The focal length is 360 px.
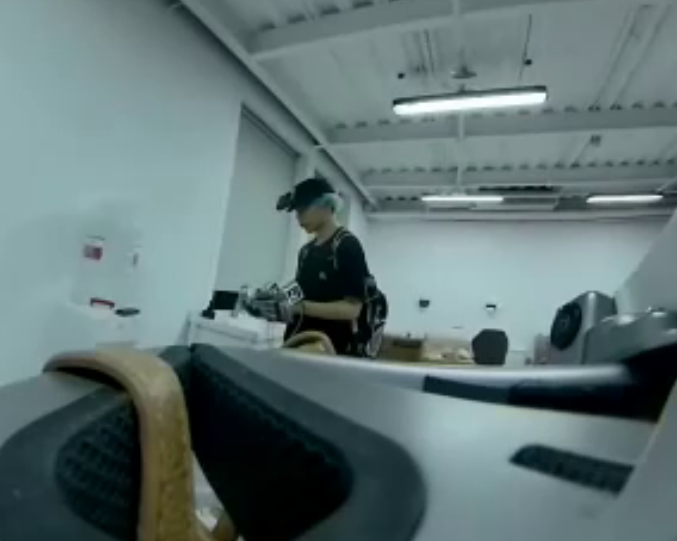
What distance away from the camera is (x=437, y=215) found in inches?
238.29

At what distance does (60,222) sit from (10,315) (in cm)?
49.4

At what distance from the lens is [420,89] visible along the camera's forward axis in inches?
130.01

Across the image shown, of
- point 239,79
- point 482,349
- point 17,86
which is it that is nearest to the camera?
point 17,86

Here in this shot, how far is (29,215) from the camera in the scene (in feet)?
3.823

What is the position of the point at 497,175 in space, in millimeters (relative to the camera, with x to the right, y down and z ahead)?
(2315, -1245, 5295)

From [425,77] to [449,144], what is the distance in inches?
56.78

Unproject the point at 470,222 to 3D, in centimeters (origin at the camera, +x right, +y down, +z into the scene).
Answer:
(211.0, -68.7, 603.6)

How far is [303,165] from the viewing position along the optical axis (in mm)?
4285

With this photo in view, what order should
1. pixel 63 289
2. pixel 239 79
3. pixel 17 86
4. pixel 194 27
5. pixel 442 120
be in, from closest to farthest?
pixel 17 86
pixel 63 289
pixel 194 27
pixel 239 79
pixel 442 120

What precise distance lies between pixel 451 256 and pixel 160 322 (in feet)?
16.188

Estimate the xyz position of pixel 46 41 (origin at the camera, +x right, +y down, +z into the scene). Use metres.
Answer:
(-1.258, -1.014, 1.031)

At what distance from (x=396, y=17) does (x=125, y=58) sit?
69.31 inches

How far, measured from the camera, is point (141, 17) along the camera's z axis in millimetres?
1541

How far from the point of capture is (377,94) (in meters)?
3.416

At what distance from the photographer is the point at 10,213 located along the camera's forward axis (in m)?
1.074

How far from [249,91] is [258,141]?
65.4 cm

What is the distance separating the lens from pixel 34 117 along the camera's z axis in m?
1.081

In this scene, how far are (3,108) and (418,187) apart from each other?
16.607 feet

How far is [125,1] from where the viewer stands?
1398 mm

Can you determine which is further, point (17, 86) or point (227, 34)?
point (227, 34)

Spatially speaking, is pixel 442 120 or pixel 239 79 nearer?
pixel 239 79

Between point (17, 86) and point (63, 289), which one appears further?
point (63, 289)
